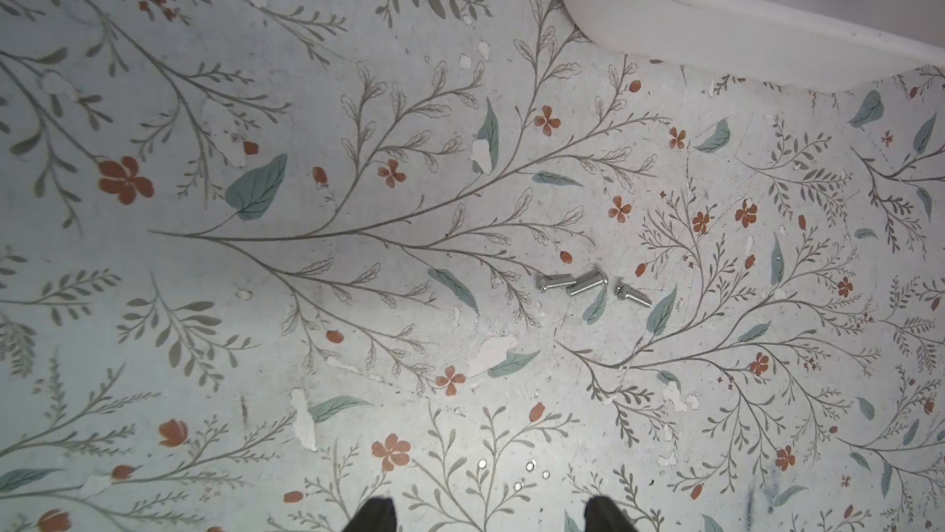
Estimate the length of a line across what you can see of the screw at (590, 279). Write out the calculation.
True span: about 2.3 cm
Opposite edges: (567, 288), (605, 275)
Apparent span = sqrt((605 - 567)^2 + (288 - 275)^2) = 40 px
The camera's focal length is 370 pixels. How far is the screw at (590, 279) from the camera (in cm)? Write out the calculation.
Depth = focal length * true span / apparent span = 370 * 2.3 / 40 = 21.3 cm
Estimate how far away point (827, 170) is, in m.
0.246
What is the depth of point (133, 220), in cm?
15.6
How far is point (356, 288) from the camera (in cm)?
18.1
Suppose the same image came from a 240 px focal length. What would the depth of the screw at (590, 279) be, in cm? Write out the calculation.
Depth = focal length * true span / apparent span = 240 * 2.3 / 40 = 13.8 cm
